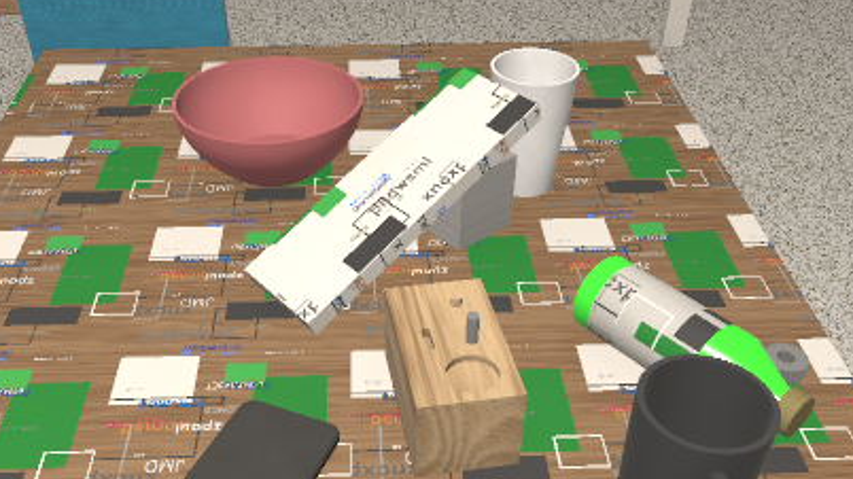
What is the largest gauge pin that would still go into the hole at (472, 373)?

~3.3 cm

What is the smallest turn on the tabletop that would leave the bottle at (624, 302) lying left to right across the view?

~50°

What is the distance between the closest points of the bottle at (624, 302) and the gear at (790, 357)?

~2.0 cm

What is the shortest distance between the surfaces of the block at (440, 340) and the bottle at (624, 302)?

~7.0 cm

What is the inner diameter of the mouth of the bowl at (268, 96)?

~16.4 cm

